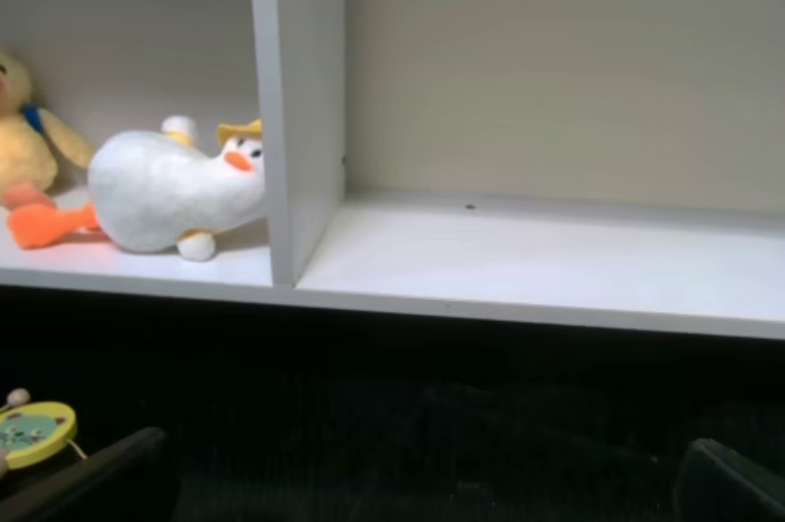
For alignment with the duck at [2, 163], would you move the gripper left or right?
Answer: Left, judging by the image.
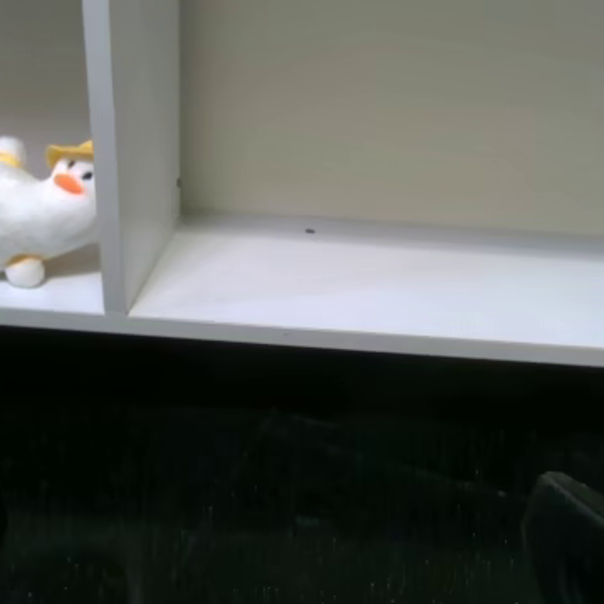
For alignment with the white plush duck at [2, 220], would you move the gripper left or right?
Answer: Left, judging by the image.
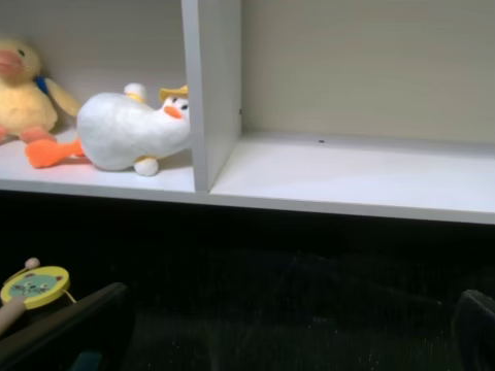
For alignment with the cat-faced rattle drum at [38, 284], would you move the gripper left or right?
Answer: Left, judging by the image.
